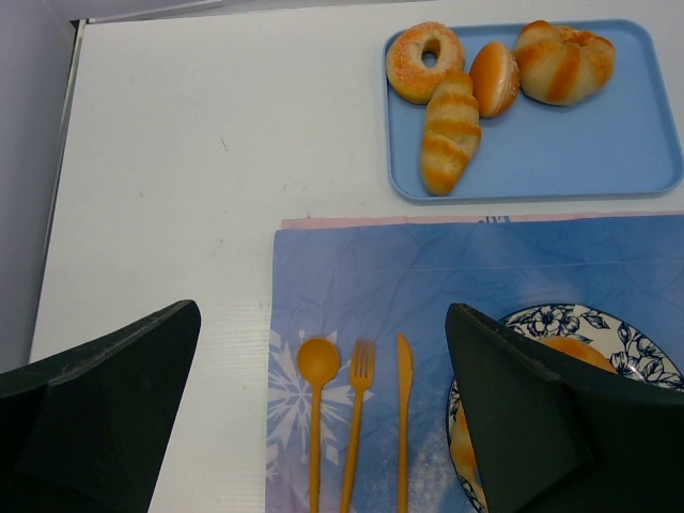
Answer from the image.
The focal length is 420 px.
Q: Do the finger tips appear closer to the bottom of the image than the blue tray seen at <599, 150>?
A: yes
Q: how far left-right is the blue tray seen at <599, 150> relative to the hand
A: 0.286m right
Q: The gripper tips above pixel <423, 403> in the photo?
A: yes
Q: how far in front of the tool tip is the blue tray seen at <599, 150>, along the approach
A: 0.297m
